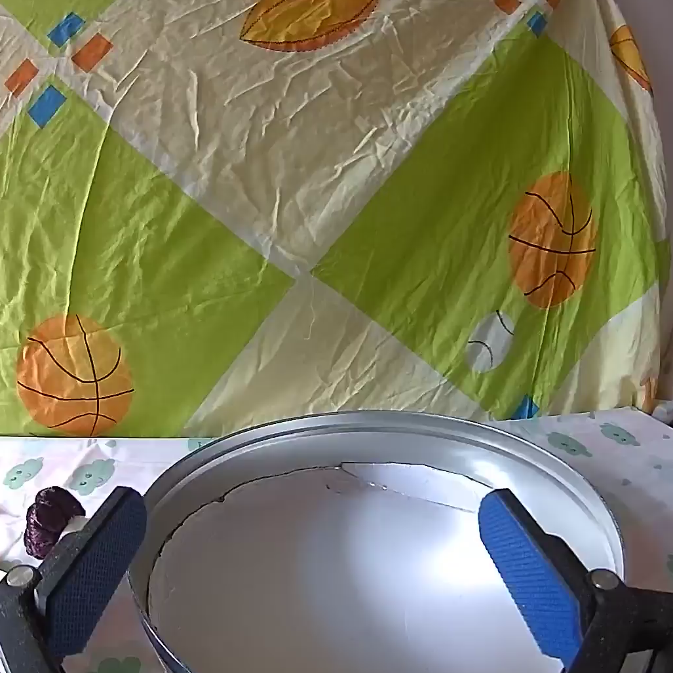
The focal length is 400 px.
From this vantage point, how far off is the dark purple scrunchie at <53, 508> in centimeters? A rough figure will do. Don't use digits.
twenty-two centimetres
